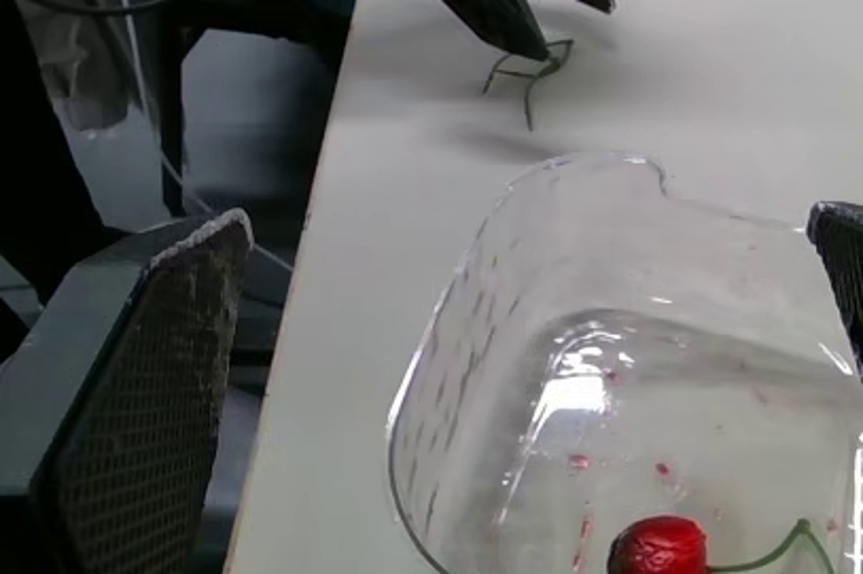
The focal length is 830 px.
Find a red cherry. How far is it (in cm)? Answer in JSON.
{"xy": [658, 555], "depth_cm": 23.6}
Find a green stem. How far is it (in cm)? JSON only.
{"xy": [804, 526], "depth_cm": 26.0}
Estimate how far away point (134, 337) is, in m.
0.069
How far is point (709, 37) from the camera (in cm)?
42.5
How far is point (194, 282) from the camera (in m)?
0.083
